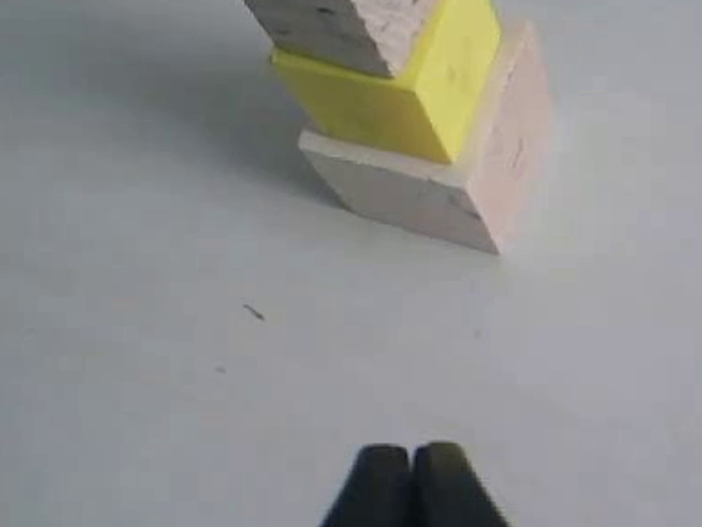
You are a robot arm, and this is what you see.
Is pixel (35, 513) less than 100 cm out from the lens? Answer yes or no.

yes

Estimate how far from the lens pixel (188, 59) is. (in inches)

approx. 20.5 in

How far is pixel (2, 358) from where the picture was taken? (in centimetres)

approx. 49.6 cm

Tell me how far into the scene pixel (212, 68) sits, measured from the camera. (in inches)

approx. 20.2 in

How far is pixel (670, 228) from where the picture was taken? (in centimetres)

approx. 39.9 cm

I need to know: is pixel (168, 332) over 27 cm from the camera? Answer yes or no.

yes

